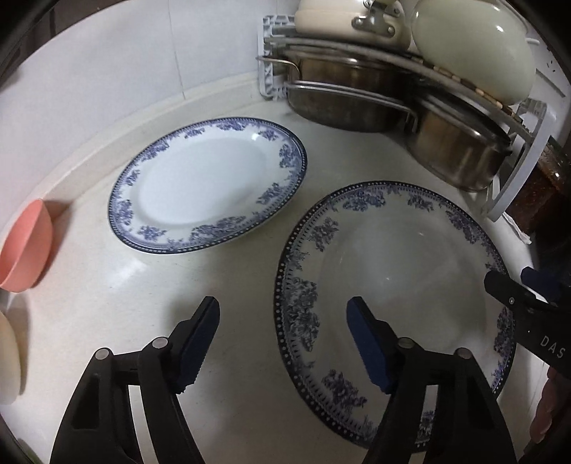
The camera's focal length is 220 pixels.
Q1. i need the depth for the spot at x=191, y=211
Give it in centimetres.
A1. Seen from the camera, the spot at x=191, y=211 lies at a depth of 17.3 centimetres.

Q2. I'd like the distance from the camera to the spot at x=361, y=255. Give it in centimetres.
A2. The estimated depth of the spot at x=361, y=255 from the camera is 14.6 centimetres.

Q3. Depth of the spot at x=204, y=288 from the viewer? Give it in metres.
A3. Seen from the camera, the spot at x=204, y=288 lies at a depth of 0.135 metres.

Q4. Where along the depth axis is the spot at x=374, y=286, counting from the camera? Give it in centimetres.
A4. The spot at x=374, y=286 sits 13.4 centimetres from the camera.

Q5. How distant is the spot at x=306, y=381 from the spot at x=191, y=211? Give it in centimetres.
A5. Going straight from the spot at x=191, y=211 to the spot at x=306, y=381 covers 15.2 centimetres.

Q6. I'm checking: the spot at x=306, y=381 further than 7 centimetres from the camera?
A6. Yep.

